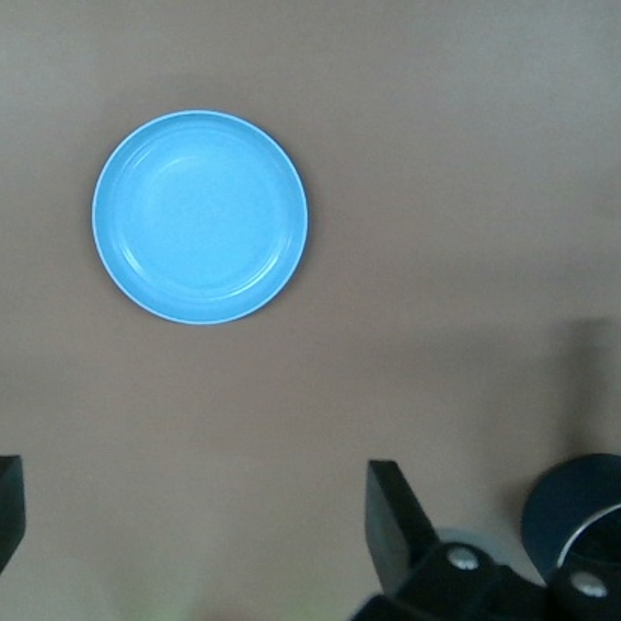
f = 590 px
[request] Would a 40 centimeters slot accommodate the blue plate located at <199, 214> widthwise? Answer yes or no.
[reply] yes
